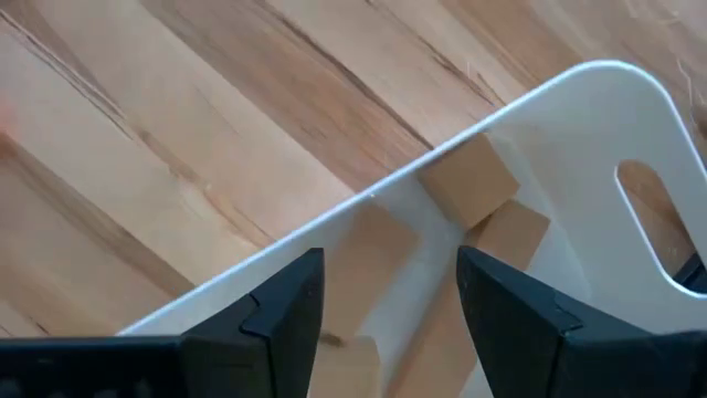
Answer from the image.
The physical width of the tan block located at (470, 182) comes out to 3.6 cm.
Looking through the camera, the tan block located at (470, 182) is about 16.7 cm away.
